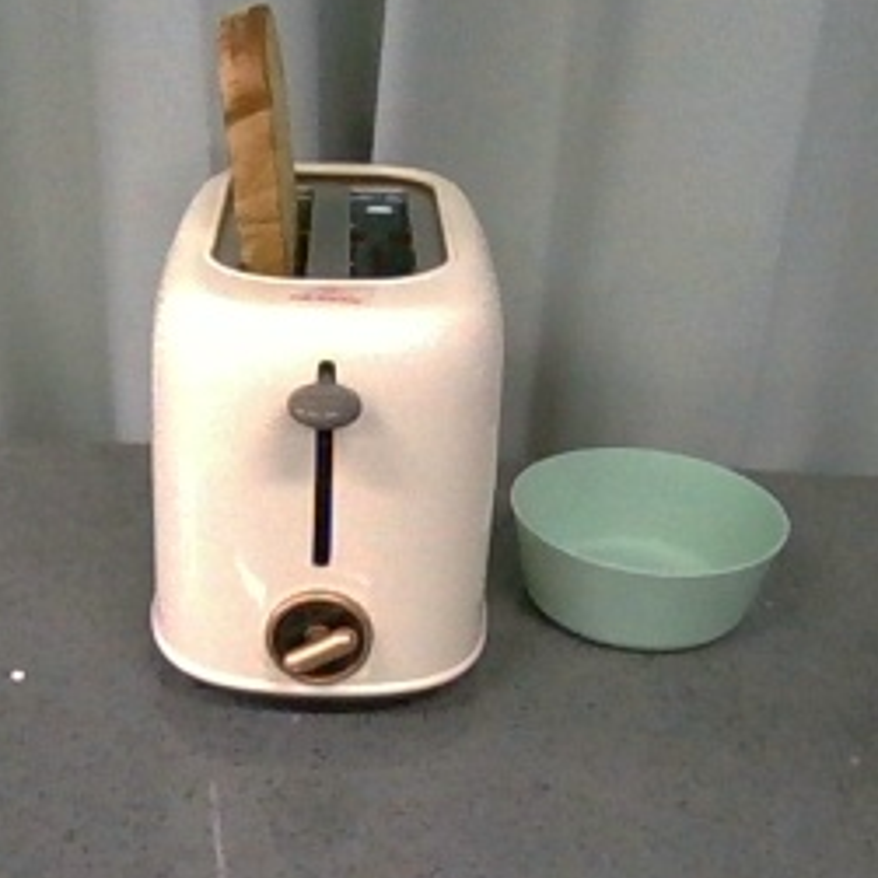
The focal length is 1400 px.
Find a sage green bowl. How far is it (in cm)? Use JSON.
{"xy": [645, 543], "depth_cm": 66.8}
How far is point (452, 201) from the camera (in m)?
0.605
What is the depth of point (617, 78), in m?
0.667
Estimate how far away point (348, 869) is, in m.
0.477
